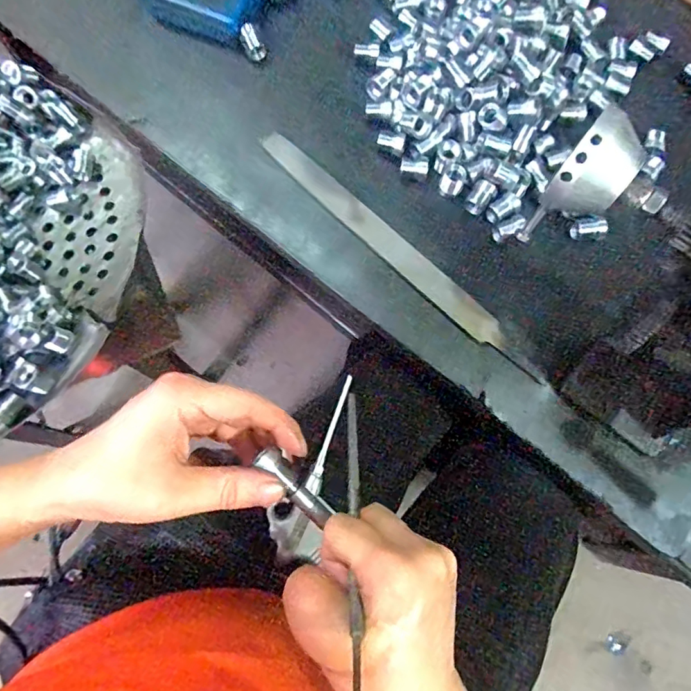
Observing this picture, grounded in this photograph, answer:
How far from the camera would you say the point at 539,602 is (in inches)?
16.19

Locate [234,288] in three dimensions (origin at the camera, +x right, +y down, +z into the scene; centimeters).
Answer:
(-21.6, -11.2, 97.3)

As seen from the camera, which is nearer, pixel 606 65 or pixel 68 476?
pixel 68 476

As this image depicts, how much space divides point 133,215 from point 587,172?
0.391m

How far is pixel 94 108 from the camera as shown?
48.0 centimetres

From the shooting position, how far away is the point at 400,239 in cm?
41.1

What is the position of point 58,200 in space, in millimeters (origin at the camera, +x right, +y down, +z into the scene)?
(-270, -136, 470)

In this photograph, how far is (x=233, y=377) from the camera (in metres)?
0.981

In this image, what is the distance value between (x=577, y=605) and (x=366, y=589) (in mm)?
929

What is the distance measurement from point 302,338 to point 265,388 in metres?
0.123

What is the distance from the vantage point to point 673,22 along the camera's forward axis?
1.566 ft

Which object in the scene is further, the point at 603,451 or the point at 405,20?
the point at 405,20

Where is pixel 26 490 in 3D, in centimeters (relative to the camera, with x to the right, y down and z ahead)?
(-15.8, 7.2, 24.7)

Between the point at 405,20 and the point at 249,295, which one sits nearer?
the point at 405,20

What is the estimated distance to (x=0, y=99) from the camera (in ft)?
1.513

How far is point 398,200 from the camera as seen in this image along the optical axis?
42.3cm

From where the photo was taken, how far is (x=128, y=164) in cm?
48.1

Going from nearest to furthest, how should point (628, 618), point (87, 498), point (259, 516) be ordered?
point (87, 498) → point (259, 516) → point (628, 618)

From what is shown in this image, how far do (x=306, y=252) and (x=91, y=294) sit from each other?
0.191 metres

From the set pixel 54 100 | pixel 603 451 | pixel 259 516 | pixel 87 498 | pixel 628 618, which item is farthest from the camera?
pixel 628 618

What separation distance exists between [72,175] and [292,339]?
1.836 ft

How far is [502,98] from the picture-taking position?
16.01 inches

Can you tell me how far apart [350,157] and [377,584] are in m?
0.334
